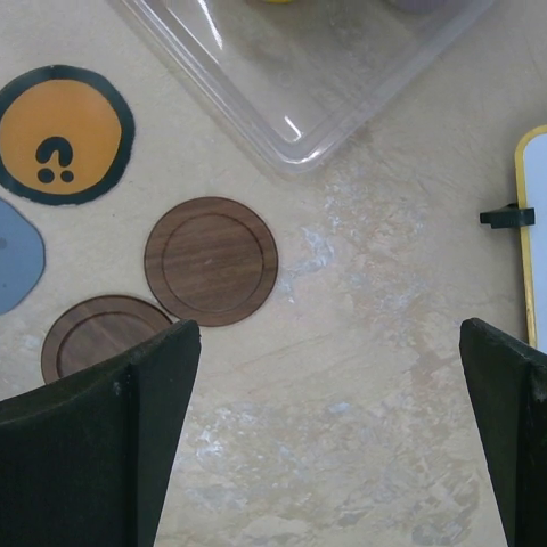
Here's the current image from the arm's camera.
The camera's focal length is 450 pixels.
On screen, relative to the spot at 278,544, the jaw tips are higher.
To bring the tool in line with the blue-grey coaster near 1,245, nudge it left.
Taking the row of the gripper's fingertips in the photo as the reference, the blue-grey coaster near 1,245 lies above it.
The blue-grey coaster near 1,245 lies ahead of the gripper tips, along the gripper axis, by 11.1 centimeters.
